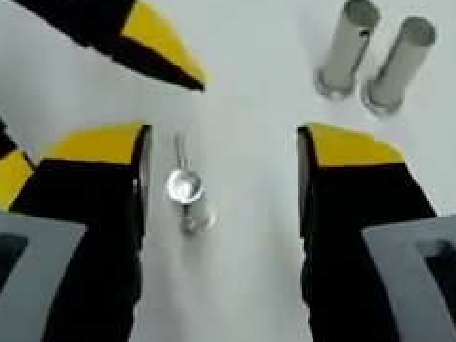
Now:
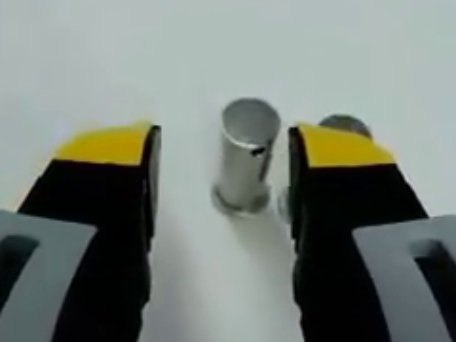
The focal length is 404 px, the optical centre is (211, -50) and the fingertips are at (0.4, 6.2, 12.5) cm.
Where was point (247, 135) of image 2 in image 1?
[359, 19]
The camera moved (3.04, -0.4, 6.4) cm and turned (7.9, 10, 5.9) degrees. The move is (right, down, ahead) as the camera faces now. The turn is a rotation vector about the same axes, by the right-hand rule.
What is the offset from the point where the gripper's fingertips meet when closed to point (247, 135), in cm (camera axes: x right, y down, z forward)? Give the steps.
Match in image 1: (359, 19)
Lens distortion: too large to triangulate
Depth by eye: about 11.5 cm
Right of the camera: about 1.1 cm
Down from the camera: about 5.7 cm
From the fingertips = (right, down, depth) - fingertips = (1.1, 5.7, 11.5) - (0.4, 6.2, 12.5) = (0.7, -0.5, -1.0) cm
If I closed now, would that point be between the fingertips? yes
